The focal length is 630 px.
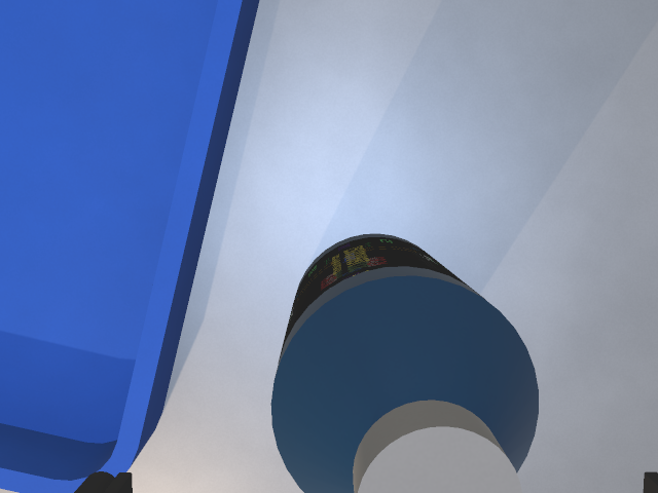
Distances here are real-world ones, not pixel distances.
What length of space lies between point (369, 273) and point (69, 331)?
0.16m

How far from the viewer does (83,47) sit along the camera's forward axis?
0.25 meters

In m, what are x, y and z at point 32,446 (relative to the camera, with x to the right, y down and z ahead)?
(-0.118, 0.080, 0.257)

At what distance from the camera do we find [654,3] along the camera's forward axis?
0.828 ft

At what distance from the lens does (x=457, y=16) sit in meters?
0.25

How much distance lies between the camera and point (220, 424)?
272 millimetres

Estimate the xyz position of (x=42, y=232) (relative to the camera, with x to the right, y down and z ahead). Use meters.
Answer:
(-0.115, -0.006, 0.259)

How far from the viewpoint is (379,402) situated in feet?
0.43

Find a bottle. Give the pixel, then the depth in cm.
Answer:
(400, 378), 13.2 cm

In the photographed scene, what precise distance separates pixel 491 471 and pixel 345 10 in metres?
0.20

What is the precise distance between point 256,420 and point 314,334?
134 millimetres

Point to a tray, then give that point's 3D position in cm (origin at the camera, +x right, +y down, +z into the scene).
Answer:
[61,224], at (-10.8, -0.9, 25.9)

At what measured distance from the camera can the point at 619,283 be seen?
0.872ft

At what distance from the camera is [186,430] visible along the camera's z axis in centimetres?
27.2

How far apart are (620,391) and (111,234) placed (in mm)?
226

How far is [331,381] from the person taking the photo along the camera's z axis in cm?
14.1
